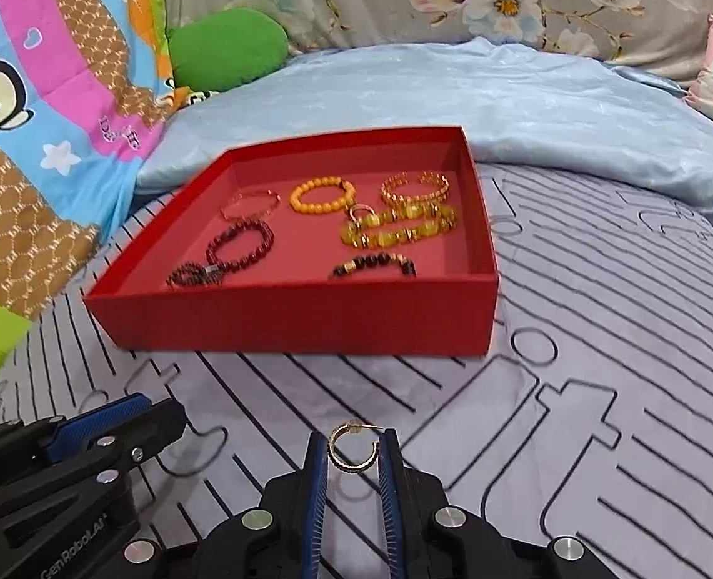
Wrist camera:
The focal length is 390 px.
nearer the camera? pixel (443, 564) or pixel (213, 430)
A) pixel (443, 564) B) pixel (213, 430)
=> A)
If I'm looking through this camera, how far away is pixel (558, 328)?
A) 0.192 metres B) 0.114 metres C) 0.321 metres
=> A)
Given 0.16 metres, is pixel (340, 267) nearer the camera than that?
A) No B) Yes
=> A)
